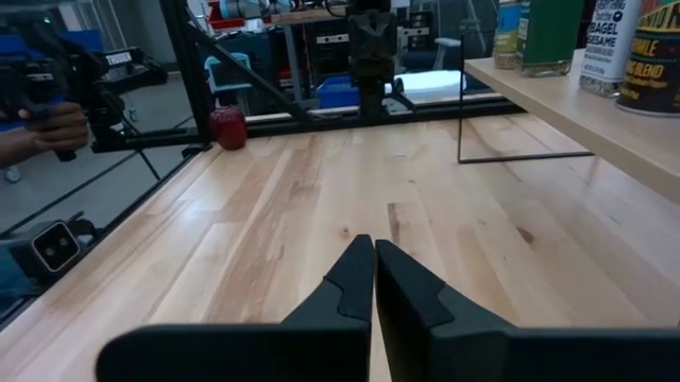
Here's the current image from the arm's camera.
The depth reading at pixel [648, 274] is 29.1 cm.
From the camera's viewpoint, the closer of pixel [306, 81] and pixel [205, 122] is pixel [205, 122].
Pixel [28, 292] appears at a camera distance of 35.5 cm.
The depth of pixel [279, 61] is 254.6 cm.
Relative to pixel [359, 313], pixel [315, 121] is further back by 67.7 cm.
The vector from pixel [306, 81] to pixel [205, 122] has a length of 203.9 cm.
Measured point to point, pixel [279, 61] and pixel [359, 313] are 272.0 cm apart.
